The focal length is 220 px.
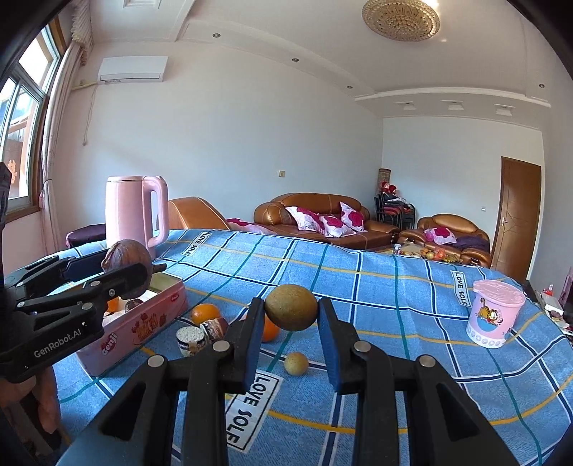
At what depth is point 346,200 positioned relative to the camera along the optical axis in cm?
336.5

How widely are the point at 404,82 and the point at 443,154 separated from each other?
5.049 ft

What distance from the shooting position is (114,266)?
12.8cm

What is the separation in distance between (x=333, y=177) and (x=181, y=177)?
2355 millimetres

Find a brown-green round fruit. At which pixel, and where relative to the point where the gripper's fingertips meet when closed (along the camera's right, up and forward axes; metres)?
(291, 312), offset (0.000, 0.003, -0.021)

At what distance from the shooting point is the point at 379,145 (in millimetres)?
4045

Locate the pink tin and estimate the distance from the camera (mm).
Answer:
[143,324], 217 mm

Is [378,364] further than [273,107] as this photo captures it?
No

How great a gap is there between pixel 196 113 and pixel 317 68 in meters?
1.951

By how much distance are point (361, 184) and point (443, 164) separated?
1.717 metres

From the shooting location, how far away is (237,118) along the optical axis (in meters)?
2.308

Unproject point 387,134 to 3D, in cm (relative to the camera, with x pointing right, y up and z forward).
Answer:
(211.8, 240.3, 394.8)

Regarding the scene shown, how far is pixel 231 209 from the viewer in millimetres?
2575

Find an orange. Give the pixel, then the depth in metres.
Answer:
(205, 314), 0.258 metres

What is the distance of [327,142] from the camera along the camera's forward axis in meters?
3.218

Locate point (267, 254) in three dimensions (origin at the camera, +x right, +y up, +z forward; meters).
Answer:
(-0.047, -0.016, 0.477)

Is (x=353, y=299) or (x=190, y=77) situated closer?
(x=353, y=299)

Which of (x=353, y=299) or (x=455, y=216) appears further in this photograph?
(x=455, y=216)

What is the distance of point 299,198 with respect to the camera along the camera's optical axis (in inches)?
113.13

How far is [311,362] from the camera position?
0.733 feet

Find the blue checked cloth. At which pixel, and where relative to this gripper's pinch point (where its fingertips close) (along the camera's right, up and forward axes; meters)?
(394,287), offset (0.197, -0.040, 0.247)
